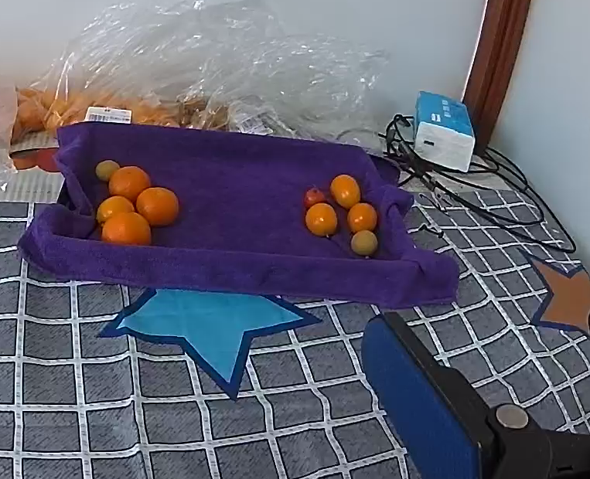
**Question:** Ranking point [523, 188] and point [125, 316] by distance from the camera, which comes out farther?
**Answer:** point [523, 188]

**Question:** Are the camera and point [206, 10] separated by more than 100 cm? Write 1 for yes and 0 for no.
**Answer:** 0

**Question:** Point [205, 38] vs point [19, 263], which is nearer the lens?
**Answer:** point [19, 263]

